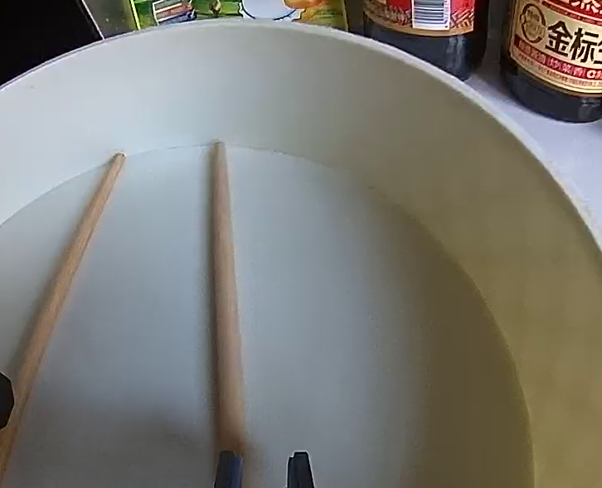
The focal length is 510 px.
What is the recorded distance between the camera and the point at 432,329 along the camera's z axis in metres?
0.154

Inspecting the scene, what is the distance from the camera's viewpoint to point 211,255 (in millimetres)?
181

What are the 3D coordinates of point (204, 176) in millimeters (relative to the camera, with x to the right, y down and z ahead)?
(-38, -28, 202)

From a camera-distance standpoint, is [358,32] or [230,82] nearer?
[230,82]

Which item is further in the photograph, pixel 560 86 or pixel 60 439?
pixel 560 86

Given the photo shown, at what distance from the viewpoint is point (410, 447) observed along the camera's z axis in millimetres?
135

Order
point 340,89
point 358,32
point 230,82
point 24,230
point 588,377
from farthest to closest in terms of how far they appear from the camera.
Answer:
point 358,32 → point 24,230 → point 230,82 → point 340,89 → point 588,377

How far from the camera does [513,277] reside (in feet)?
0.451

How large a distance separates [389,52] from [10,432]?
7.02 inches

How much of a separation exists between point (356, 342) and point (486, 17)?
0.182 m

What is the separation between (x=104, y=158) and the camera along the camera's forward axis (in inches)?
8.48

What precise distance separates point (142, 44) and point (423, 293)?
5.32 inches

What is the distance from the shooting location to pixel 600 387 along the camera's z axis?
0.317 feet

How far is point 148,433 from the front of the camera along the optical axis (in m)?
0.147

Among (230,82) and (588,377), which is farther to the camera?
(230,82)

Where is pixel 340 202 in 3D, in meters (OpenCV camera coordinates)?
(0.014, -0.015, 0.185)

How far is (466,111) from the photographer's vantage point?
0.428 ft

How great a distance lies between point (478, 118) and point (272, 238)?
0.278ft

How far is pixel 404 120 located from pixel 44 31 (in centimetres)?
21.8

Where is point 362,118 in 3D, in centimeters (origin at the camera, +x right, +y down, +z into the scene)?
(2.1, -4.2, 16.7)

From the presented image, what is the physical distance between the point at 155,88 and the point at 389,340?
0.131m

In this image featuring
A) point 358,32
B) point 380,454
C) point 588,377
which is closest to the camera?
point 588,377

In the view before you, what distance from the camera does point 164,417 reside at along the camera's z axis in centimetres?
15.0
